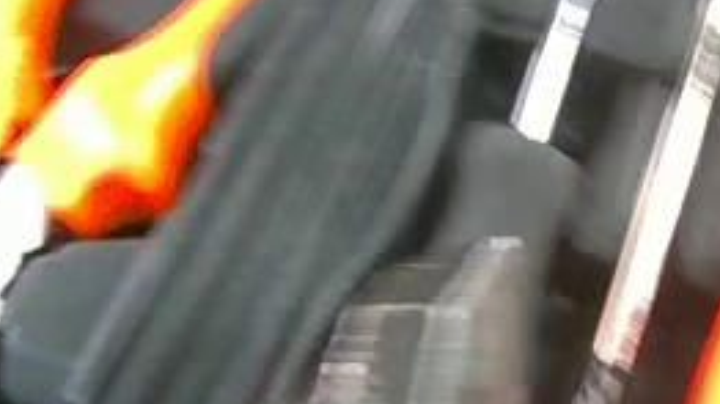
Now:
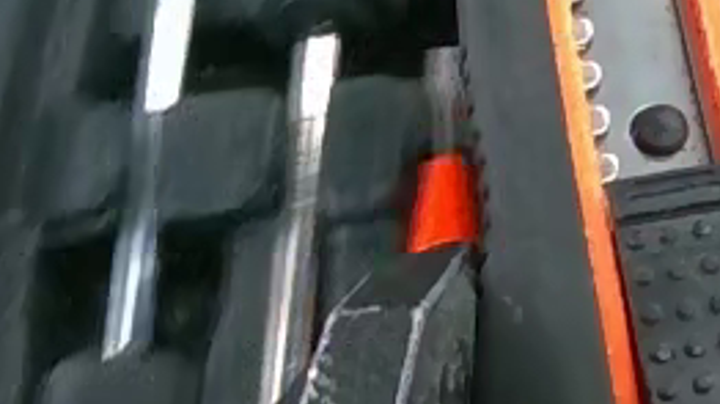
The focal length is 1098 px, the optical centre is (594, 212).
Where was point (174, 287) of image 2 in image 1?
[575, 104]
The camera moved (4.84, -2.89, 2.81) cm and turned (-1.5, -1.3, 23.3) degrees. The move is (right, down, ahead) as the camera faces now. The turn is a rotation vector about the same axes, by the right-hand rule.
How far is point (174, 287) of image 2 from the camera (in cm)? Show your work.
Same point in image 1: (575, 104)
Lens distortion: small
Without the rotation = (575, 104) rotated by (1.5, 1.3, -23.3) degrees = (552, 87)
Shift in x = 552 − 174 = 378 px
Pixels from centre = 552 − 594 = -42 px
Depth = (focal length × move right − pixels from centre × move ahead) / shift = (1098 × 4.84 − (-42) × 2.81) / 378 = (5314.32 − (-118.02)) / 378 = 5432.34 / 378 = 14.4 cm
